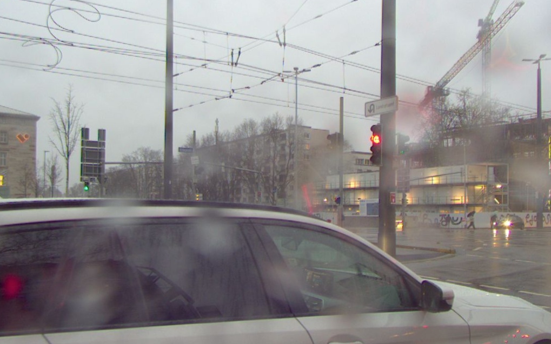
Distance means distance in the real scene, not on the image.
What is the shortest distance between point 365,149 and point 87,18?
14009 millimetres

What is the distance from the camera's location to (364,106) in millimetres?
15430

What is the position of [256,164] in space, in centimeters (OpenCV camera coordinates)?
(-195, -63, 5353)

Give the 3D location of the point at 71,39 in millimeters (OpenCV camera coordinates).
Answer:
(-823, -515, 2109)

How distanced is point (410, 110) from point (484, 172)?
7141 centimetres

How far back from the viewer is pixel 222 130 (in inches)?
925

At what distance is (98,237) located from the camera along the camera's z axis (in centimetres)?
204

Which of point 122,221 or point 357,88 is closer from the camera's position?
point 122,221

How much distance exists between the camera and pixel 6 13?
198 centimetres

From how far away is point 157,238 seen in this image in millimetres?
2222

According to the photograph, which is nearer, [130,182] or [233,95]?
[130,182]

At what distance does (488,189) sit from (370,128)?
69.1 m

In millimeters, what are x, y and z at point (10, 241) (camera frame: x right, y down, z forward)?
(-992, 247, 1898)

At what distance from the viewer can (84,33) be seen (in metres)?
1.79

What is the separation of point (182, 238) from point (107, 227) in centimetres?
34

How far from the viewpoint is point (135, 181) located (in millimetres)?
2272

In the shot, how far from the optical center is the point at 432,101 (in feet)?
48.8

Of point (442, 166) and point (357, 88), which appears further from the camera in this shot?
point (442, 166)

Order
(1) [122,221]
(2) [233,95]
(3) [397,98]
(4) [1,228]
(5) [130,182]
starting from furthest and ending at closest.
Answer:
(2) [233,95], (3) [397,98], (5) [130,182], (1) [122,221], (4) [1,228]

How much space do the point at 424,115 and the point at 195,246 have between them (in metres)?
13.4

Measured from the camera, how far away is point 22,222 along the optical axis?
1842 mm

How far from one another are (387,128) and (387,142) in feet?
1.25

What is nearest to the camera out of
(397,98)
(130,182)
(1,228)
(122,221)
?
(1,228)
